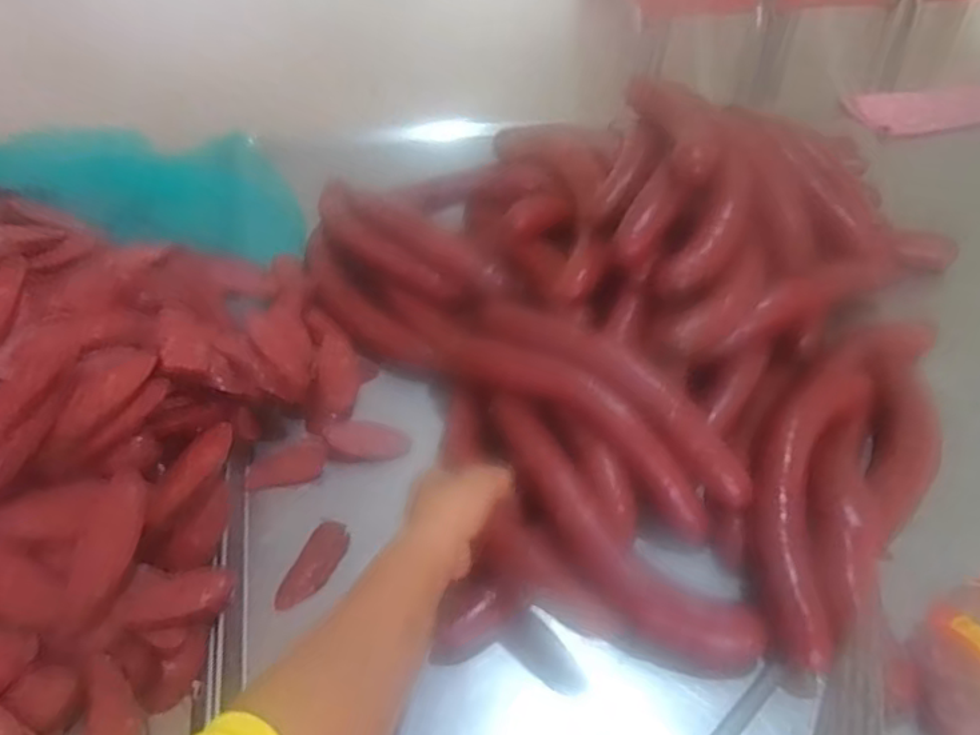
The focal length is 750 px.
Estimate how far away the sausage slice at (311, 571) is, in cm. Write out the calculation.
Opposite edges: (340, 522), (280, 612)
Actual size ≈ 8.3 cm
Size in the image = √((340 - 280)² + (612 - 522)²) = 108 px
Distance = focal length · actual size / size in the image = 750 · 8.3 / 108 = 57.6 cm
